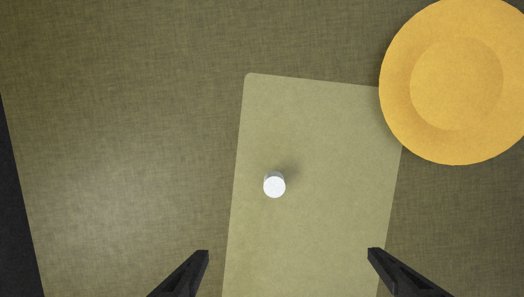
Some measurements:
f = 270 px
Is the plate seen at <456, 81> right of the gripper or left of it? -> Right.
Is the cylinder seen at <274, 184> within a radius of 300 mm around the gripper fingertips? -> Yes.
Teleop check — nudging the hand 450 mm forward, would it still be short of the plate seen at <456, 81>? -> No.
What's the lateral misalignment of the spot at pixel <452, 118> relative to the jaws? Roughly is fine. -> Right by 232 mm.
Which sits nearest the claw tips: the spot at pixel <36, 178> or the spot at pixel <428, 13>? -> The spot at pixel <428, 13>.
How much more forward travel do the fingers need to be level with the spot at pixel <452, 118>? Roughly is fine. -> 220 mm.
